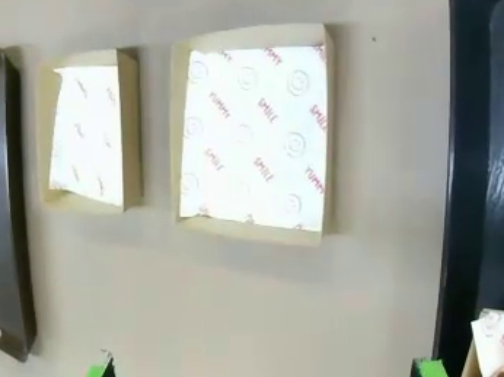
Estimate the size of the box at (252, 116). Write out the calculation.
Physical span ≈ 15.8 cm
Edge pixels: (252, 28), (252, 237)
Span in the image = 237 - 28 = 209 px
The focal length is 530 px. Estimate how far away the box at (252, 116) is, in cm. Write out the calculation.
Depth = focal length · physical span / span in the image = 530 · 15.8 / 209 = 40.1 cm
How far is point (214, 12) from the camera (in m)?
0.395
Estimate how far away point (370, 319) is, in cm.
36.1
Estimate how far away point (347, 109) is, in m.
0.347
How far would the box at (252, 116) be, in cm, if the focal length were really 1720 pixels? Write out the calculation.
Depth = focal length · physical span / span in the image = 1720 · 15.8 / 209 = 130.0 cm
